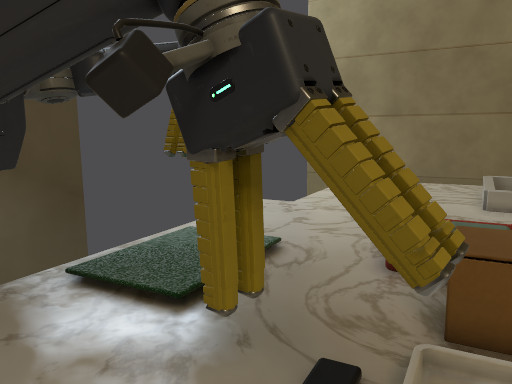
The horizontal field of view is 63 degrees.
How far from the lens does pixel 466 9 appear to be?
185.5 centimetres

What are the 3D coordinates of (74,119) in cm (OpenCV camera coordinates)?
(-138.6, -55.3, 317.5)

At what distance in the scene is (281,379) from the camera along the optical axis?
0.406 m

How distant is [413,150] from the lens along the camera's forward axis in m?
2.041

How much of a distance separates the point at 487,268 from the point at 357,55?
185.3 centimetres

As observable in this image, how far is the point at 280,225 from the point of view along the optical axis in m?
1.050

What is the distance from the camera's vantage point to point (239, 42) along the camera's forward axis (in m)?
0.212

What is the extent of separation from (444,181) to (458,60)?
55.8 cm

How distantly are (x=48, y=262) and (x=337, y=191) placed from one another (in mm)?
3294

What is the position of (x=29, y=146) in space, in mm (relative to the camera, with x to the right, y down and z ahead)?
(-1564, -314, 2871)

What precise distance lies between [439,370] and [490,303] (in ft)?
0.328

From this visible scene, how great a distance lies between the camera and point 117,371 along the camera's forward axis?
16.61 inches

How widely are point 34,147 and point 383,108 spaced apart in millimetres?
2337

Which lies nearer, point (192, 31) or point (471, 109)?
point (192, 31)

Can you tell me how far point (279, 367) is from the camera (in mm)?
426

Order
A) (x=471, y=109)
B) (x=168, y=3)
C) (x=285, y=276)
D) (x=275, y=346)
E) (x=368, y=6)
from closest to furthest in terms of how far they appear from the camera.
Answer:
(x=168, y=3), (x=275, y=346), (x=285, y=276), (x=471, y=109), (x=368, y=6)

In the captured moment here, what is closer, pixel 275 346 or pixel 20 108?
pixel 275 346

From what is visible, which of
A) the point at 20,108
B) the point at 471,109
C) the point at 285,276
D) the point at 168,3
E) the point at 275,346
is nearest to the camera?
the point at 168,3

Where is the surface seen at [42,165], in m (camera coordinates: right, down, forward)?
(-1.522, -0.189, 2.966)

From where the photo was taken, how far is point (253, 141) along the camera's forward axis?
0.763 ft

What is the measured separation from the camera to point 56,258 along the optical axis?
3.112 m

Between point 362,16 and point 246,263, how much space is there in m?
2.073

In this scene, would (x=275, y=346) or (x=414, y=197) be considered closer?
(x=414, y=197)
